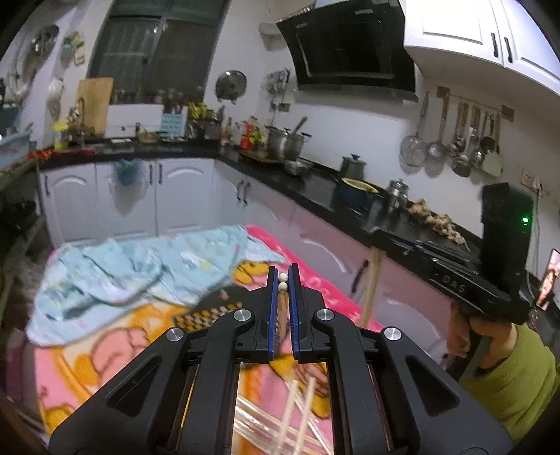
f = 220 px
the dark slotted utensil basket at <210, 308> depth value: 30 centimeters
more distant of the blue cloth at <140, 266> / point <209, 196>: point <209, 196>
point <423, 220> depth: 77 centimeters
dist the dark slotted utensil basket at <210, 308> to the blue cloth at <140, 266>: 25 centimeters
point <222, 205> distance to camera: 137 centimeters
